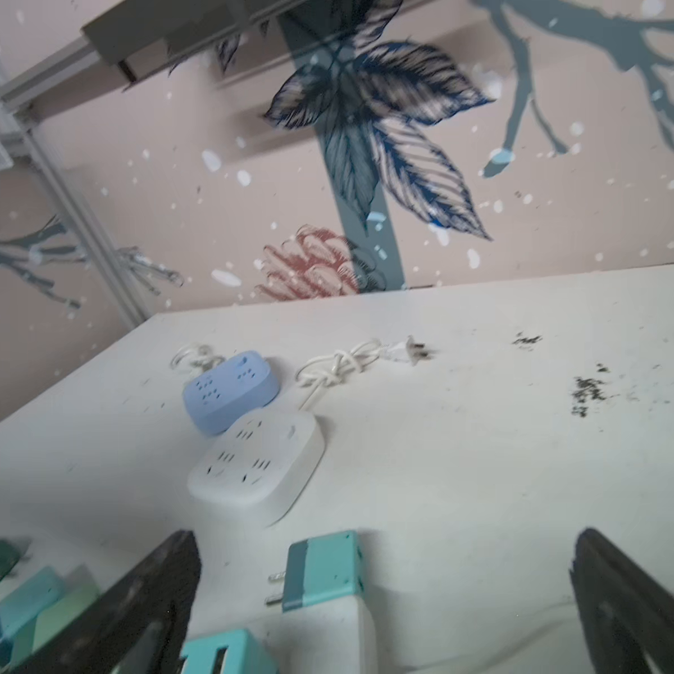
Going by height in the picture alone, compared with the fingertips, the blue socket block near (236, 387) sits higher.
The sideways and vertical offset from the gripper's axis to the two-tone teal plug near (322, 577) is 3.6 centimetres left and 13.6 centimetres down.
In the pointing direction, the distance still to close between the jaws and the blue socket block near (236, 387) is 29.4 centimetres.
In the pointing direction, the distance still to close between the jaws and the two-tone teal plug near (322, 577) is 7.8 centimetres.
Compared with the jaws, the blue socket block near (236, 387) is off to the left.
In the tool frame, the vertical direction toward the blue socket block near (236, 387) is down.
